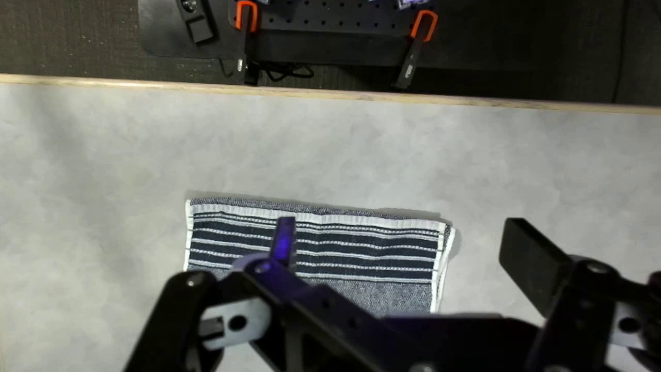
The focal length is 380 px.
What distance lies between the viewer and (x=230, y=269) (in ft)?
2.008

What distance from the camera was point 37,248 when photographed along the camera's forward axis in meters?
0.634

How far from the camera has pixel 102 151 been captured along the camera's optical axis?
59.1 cm

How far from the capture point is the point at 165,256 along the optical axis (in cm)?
63.0

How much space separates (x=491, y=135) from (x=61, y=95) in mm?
650

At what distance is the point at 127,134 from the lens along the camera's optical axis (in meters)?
0.583

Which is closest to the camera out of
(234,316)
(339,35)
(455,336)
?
(455,336)

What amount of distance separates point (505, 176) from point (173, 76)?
3.959 feet

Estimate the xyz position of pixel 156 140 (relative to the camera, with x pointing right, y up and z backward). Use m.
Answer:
(-0.269, 0.073, -0.584)

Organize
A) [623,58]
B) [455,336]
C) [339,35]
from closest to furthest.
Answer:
1. [455,336]
2. [339,35]
3. [623,58]

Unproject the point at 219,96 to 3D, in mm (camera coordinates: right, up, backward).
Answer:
(-165, 136, -564)

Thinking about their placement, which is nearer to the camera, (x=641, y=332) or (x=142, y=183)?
(x=641, y=332)

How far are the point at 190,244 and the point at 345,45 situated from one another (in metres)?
0.397

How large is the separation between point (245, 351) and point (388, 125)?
46.7 cm

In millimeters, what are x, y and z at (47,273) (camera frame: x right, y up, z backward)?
(-480, -145, -644)

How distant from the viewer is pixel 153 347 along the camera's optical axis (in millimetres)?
83

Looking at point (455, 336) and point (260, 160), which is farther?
point (260, 160)

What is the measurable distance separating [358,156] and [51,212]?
506 millimetres

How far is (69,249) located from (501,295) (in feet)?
2.376

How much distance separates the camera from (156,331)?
0.288ft

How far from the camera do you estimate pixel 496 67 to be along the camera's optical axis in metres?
0.576

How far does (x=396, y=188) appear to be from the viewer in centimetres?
59.3

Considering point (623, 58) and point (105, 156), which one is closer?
point (105, 156)
